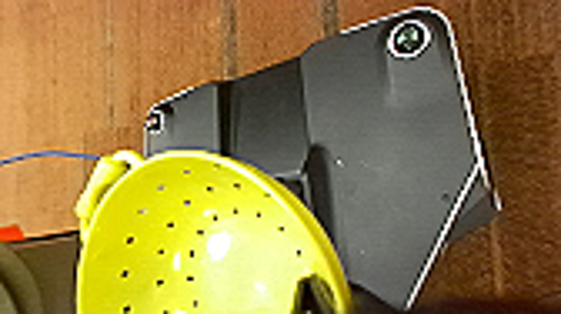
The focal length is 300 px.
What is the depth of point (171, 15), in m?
1.064
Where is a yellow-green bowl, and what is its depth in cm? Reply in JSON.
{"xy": [202, 238], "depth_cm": 16.0}
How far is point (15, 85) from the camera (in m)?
1.620
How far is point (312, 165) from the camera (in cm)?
47.9
